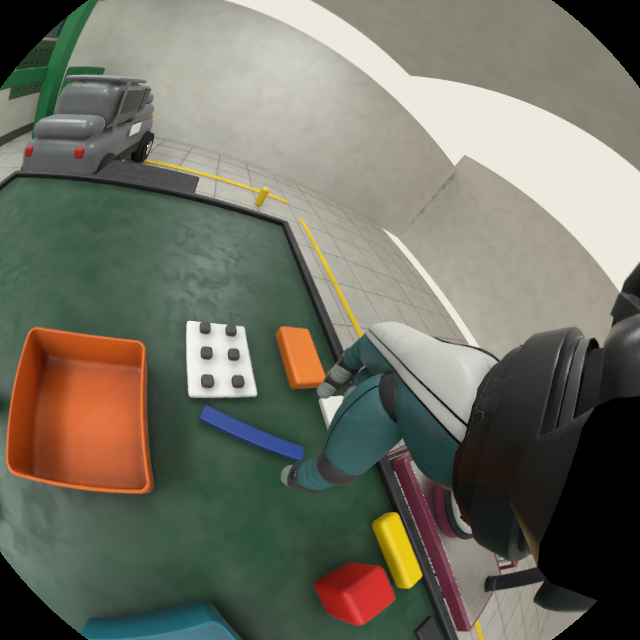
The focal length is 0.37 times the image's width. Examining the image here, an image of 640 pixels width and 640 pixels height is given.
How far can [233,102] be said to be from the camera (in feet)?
9.258

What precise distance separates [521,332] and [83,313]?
603.1 centimetres

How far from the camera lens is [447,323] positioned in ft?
13.611

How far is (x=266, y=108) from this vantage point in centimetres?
312.5

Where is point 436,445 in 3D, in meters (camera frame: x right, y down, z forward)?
(0.031, 0.034, 0.053)

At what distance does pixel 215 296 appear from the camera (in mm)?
322

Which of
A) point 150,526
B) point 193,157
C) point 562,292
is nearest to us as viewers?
point 150,526

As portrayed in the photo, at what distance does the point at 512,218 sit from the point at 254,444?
6667mm

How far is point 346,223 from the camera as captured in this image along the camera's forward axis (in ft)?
14.833

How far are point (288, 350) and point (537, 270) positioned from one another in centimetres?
602.7

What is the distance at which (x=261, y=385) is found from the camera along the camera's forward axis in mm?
275

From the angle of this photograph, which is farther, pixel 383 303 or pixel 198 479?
pixel 383 303

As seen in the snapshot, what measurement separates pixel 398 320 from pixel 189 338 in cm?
284.4

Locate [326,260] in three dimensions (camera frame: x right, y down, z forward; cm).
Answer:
(7.8, -71.4, 279.8)

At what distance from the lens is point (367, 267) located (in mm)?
3448

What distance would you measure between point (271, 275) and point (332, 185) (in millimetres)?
5514

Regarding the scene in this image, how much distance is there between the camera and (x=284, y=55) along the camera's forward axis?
2.283m

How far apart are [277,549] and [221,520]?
63 millimetres

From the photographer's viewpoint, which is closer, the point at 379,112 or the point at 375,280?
the point at 375,280

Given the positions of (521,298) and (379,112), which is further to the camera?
(521,298)

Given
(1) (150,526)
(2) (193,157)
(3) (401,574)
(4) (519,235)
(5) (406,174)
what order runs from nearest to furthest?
(1) (150,526), (3) (401,574), (2) (193,157), (4) (519,235), (5) (406,174)

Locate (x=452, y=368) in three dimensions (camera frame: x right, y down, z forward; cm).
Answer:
(3.9, 1.4, 6.2)

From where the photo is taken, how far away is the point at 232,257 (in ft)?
1.310
